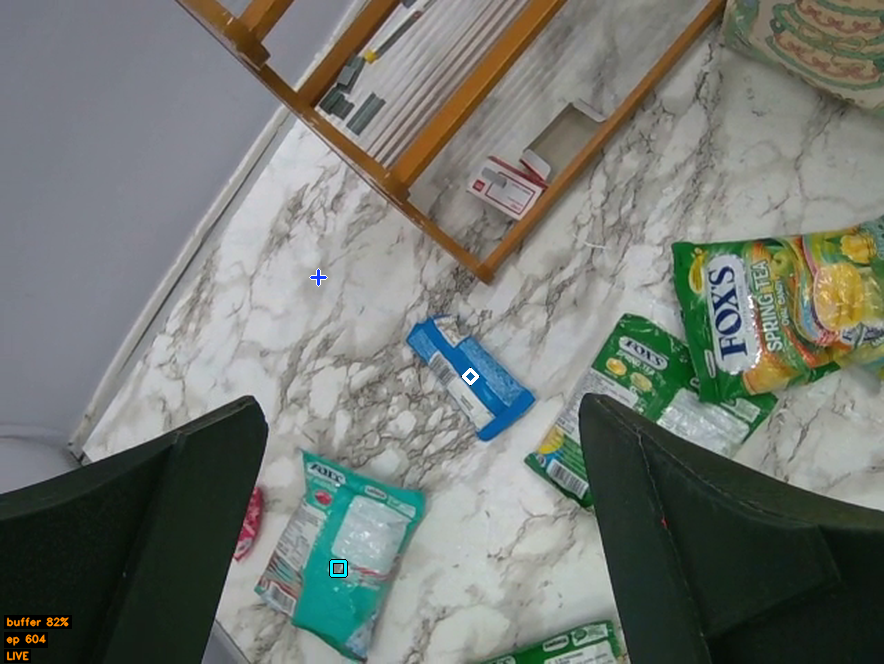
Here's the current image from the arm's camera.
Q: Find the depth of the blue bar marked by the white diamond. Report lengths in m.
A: 0.496 meters
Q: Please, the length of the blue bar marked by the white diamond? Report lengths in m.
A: 0.126 meters
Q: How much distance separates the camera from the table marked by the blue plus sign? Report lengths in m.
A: 0.602 meters
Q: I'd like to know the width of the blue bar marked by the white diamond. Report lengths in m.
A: 0.053 meters
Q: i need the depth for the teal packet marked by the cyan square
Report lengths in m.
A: 0.485 meters
